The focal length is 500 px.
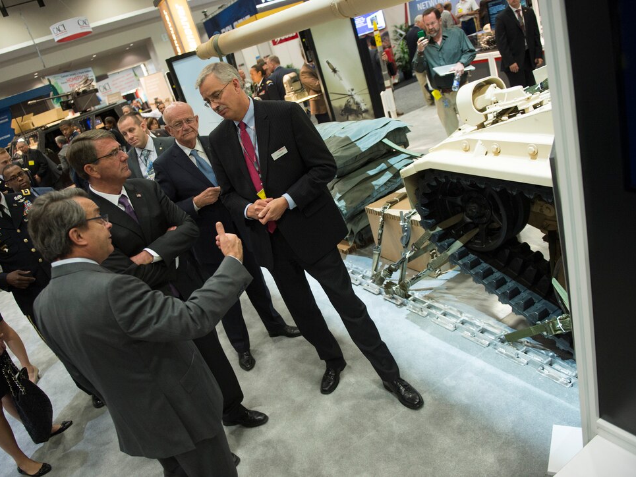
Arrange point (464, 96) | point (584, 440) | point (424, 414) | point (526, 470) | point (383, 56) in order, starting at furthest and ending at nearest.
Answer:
1. point (383, 56)
2. point (464, 96)
3. point (424, 414)
4. point (526, 470)
5. point (584, 440)

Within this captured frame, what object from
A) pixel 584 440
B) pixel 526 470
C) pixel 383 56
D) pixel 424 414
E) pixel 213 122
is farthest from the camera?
pixel 383 56

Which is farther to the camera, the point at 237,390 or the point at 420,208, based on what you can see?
the point at 420,208

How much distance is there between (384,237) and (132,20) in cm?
1539

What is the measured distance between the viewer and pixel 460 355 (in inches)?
111

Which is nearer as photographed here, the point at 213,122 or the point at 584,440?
the point at 584,440

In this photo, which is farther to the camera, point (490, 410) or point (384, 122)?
point (384, 122)

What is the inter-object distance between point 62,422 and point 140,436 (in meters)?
2.17

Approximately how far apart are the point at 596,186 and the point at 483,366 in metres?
1.87

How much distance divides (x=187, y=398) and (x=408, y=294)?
205cm

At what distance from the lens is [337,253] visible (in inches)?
100.0

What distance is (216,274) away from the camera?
5.64 ft

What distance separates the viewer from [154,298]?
156cm

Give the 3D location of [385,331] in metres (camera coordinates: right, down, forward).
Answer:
(0.43, 0.60, 3.24)

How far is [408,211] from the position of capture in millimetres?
3652

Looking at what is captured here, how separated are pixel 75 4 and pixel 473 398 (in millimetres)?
17018

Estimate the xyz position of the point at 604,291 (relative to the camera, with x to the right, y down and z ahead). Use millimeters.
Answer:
(614, 114, 1098)

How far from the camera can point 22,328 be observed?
18.1ft

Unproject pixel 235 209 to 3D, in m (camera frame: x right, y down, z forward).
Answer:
(-0.42, -0.15, 2.54)

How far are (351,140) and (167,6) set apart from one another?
14.0ft

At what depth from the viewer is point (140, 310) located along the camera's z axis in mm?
1501

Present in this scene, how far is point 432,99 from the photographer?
29.8 ft

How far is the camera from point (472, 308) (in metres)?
3.19
